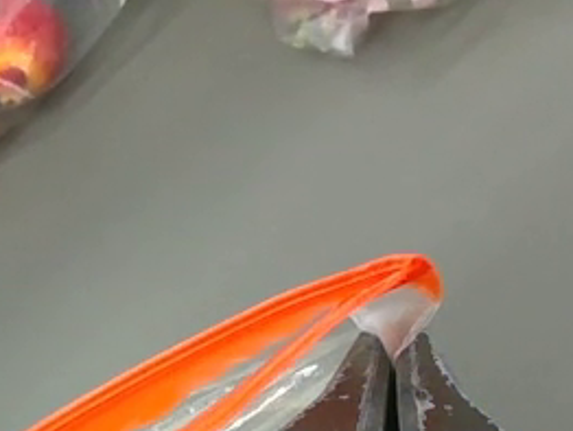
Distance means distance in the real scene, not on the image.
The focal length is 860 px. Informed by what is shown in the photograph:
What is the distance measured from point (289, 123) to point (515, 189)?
13.9 centimetres

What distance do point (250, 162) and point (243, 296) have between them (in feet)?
0.27

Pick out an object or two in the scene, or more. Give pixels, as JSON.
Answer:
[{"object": "strip", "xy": [189, 357]}]

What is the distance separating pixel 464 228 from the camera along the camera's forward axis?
427 mm

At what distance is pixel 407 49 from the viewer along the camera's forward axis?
0.50 meters

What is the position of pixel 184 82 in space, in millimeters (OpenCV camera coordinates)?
(-60, -82, 542)

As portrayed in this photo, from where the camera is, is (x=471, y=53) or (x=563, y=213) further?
(x=471, y=53)

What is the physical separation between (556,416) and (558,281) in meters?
0.07

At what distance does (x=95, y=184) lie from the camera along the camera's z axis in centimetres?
52.4

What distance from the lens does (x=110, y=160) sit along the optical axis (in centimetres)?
52.9

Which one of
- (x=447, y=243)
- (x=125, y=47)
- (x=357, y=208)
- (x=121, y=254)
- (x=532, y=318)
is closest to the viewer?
(x=532, y=318)

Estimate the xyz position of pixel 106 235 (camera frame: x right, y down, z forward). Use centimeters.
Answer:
(-9.9, 1.1, 50.3)

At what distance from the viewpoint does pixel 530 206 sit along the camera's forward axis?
0.42 meters

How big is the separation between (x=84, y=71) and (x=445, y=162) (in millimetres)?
254

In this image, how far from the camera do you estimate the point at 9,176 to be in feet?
1.81

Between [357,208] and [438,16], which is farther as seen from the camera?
[438,16]

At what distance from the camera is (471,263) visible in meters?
0.42

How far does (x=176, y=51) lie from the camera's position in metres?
0.56
